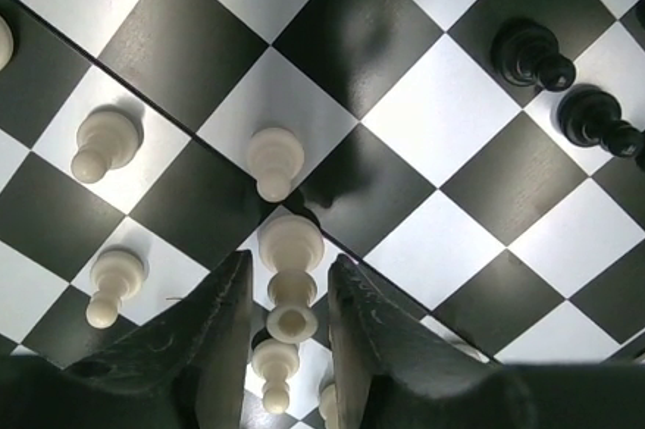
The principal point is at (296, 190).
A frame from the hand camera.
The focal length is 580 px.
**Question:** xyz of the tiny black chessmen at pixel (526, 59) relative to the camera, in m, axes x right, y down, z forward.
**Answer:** (0.056, -0.032, 0.139)

